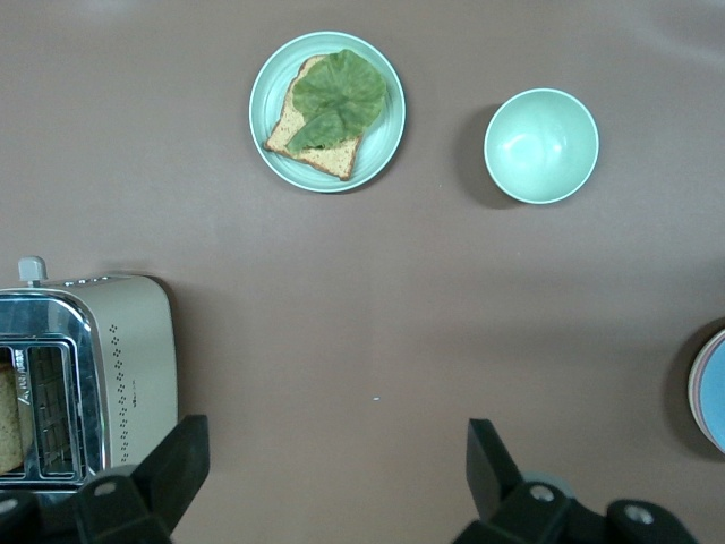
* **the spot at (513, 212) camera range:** 57.7 centimeters.
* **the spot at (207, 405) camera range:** 62.0 centimeters.
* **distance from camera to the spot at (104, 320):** 45.6 centimeters.
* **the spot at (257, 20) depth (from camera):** 56.8 centimeters.
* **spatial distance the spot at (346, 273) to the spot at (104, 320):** 28.7 centimeters.
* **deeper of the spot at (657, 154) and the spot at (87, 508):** The spot at (657, 154).
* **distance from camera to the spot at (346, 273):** 59.4 centimeters.
